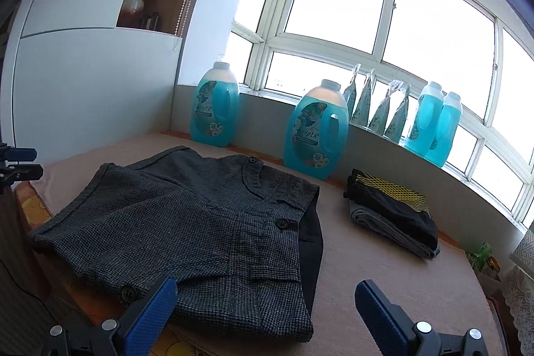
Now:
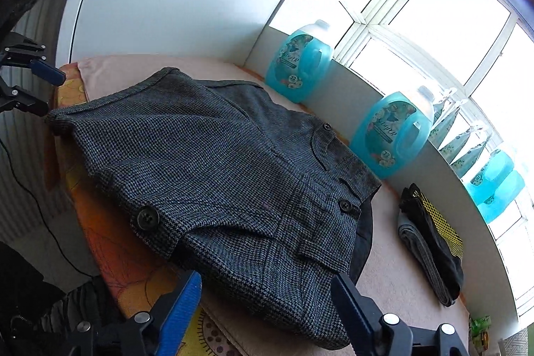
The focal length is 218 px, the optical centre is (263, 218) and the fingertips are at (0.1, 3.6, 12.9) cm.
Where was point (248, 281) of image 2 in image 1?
[209, 312]
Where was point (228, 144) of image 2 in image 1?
[170, 215]
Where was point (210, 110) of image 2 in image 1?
[148, 192]
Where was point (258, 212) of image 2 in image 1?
[209, 260]
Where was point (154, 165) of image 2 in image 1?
[121, 254]
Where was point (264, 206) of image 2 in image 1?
[213, 253]
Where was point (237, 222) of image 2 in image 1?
[194, 273]
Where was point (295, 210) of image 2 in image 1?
[238, 246]
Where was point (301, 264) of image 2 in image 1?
[255, 285]
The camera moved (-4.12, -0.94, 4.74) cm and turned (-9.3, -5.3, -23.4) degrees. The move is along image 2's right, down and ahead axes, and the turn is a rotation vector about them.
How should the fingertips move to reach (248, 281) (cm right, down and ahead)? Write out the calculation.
In image 1: (209, 312)
Lens distortion: too large to triangulate
Depth ~ 13.0 cm
Right of the camera ~ -1.0 cm
Down from the camera ~ 3.9 cm
Offset = (right, down, depth) - fingertips = (-1.0, 3.9, 13.0) - (0.1, 3.6, 12.9) = (-1.1, 0.3, 0.1) cm
Between the fingers? yes
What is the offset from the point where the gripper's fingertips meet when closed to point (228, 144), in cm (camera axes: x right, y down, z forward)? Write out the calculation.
In image 1: (170, 215)
Lens distortion: too large to triangulate
Depth ~ 23.5 cm
Right of the camera ~ -4.0 cm
Down from the camera ~ -8.4 cm
Offset = (right, down, depth) - fingertips = (-4.0, -8.4, 23.5) - (0.1, 3.6, 12.9) = (-4.1, -12.0, 10.6) cm
Between the fingers? no
